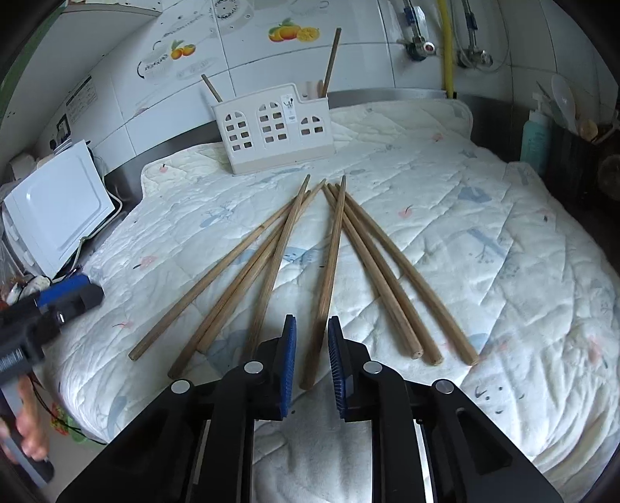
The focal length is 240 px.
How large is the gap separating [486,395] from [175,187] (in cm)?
60.1

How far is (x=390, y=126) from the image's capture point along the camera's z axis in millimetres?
394

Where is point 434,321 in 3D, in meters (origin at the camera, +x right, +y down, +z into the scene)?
(0.073, 0.034, 0.123)

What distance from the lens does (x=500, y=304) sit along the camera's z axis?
119 millimetres

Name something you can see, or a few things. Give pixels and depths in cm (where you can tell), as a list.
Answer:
- teal bottle (536, 141)
- white utensil holder (275, 129): 34.7 cm
- white quilted mat (484, 240): 16.2 cm
- white appliance (58, 209)

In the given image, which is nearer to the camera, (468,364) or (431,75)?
(468,364)

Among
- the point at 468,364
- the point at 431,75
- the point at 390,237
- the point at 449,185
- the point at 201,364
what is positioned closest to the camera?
the point at 468,364

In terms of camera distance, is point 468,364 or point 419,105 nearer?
point 468,364

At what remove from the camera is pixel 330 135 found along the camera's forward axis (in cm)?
36.4

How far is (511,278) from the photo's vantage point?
129mm

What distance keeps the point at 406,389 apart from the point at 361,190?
235mm

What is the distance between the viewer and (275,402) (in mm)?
66

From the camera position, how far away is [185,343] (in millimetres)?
146

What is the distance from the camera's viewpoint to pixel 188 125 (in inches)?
17.23

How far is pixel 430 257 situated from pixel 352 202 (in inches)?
3.96

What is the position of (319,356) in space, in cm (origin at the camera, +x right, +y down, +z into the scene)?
(0.6, 5.1, 12.3)

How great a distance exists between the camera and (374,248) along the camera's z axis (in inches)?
6.85

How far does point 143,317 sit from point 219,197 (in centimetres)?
22.2
